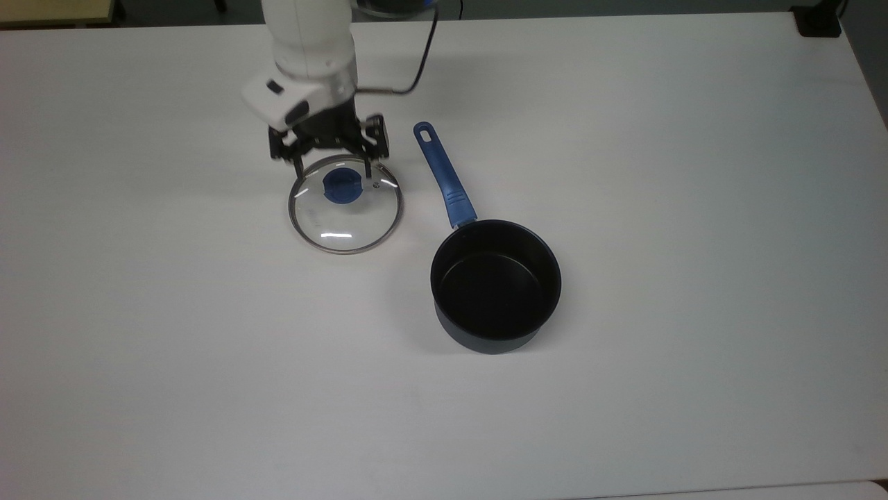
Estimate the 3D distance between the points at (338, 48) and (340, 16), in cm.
4.1
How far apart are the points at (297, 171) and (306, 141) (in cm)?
6.4
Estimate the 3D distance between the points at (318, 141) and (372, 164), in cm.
9.0
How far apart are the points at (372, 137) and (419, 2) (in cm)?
17.7
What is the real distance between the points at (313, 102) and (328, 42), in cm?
7.3
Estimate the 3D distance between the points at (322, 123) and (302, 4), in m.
0.17
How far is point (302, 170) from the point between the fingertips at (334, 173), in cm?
4.3
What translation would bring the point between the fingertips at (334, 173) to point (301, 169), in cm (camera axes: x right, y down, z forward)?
-4.2, -0.3, -1.2
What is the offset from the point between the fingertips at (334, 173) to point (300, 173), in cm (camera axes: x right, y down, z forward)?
-4.3, 0.3, -1.8
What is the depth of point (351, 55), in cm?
66.6
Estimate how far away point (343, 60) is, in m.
0.65
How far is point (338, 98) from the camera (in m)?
0.69
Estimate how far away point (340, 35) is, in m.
0.62
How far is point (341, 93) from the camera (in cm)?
68.3
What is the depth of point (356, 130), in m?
0.77
